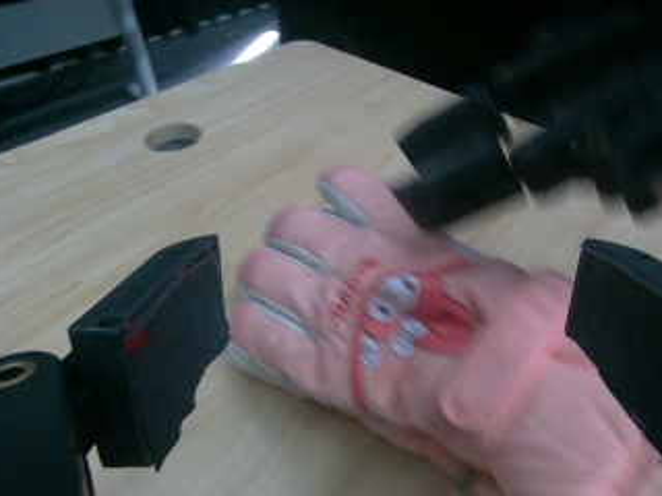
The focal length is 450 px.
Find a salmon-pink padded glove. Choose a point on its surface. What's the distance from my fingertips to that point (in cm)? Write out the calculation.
Where the fingertips would meet: at (394, 278), depth ≈ 11.4 cm
Salmon-pink padded glove: at (396, 325), depth ≈ 18.4 cm
Forward = object depth - fingertip depth = 18.4 - 11.4 = 7.0 cm
Right of the fingertips ≈ 0.7 cm
Down from the fingertips ≈ 2.4 cm
Total distance = sqrt(forward^2 + right^2 + down^2) = sqrt(7.0^2 + 0.7^2 + 2.4^2) = 7.4 cm
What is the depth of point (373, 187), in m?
0.232
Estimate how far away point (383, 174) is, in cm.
37.8
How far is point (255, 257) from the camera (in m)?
0.227
